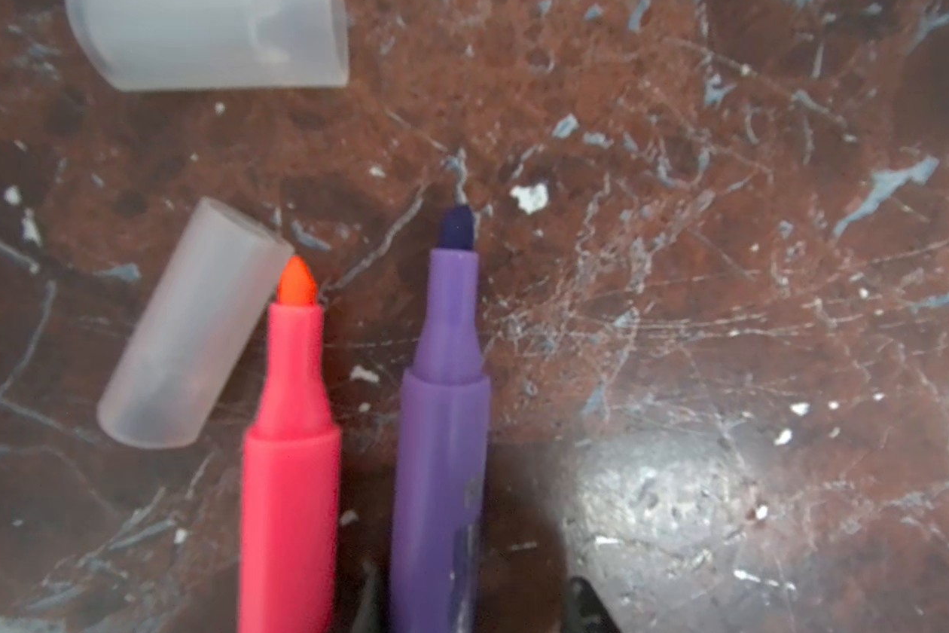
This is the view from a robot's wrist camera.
> To place a caption next to the loose cap located at (195, 327) inside the gap between the loose cap located at (195, 327) and the gripper, should it sit to the left or right of the loose cap located at (195, 327)?
right
> From the middle of the image, which direction, right or left, should a sideways sweep go so that it meets the loose cap located at (195, 327) on its way to the border?
left
